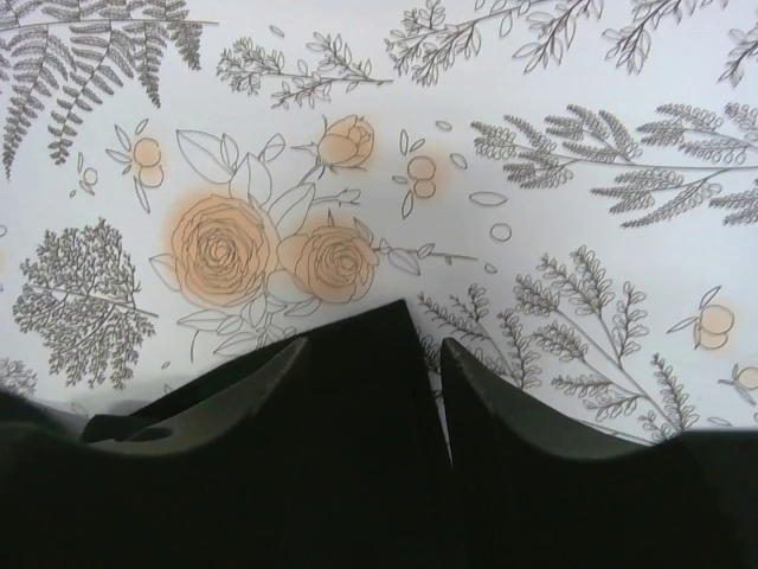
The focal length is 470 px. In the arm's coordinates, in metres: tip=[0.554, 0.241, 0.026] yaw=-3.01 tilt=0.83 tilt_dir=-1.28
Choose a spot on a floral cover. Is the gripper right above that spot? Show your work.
Floral cover: at (355, 142)
Going straight down, the gripper lands at: (377, 347)
Gap right in the image: about -0.007 m
Gap up in the image: about 0.067 m
Image right, in the arm's axes = (cos(yaw), sin(yaw)) = (cos(-3.01), sin(-3.01)) = (-0.991, -0.131)
Image up, in the arm's axes = (-sin(yaw), cos(yaw)) = (0.131, -0.991)
Move = gap right * image right + gap up * image up = -0.007 * (-0.991, -0.131) + 0.067 * (0.131, -0.991) = (0.016, -0.065) m
New position = tip + move = (0.554, 0.241) + (0.016, -0.065) = (0.570, 0.176) m
Distance to move = sqrt(0.016^2 + (-0.065)^2) = 0.067 m
Lined up (within 0.02 m)? 0.067 >= 0.02, so no
